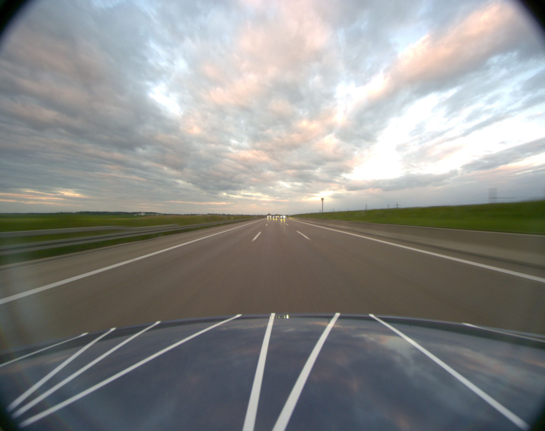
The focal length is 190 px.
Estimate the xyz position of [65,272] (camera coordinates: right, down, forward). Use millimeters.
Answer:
(-6686, 1772, 6164)

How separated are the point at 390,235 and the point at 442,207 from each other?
36034 mm

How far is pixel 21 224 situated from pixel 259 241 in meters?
11.9

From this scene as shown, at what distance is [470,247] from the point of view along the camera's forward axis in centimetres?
684

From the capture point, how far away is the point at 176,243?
40.3ft

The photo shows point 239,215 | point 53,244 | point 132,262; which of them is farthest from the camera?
point 239,215

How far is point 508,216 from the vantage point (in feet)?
79.6

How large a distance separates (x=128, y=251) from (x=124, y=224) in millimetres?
7095

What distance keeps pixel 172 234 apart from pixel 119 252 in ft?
25.6

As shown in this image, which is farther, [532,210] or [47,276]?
[532,210]

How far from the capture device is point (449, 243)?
302 inches

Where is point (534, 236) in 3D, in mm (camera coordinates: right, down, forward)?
(8154, 602, 5981)

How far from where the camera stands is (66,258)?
7.97m

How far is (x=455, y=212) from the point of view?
32406 millimetres

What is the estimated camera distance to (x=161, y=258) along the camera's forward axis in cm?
800

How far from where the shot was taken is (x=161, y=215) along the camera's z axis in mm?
21946

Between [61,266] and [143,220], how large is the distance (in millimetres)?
12310

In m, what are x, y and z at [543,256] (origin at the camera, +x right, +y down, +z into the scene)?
(7.03, 1.00, 4.98)

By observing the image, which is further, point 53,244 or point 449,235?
point 53,244

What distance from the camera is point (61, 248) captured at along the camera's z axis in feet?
25.4

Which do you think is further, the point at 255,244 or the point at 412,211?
the point at 412,211

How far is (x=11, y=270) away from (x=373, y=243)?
1482cm

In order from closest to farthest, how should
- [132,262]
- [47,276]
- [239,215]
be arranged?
[47,276] < [132,262] < [239,215]
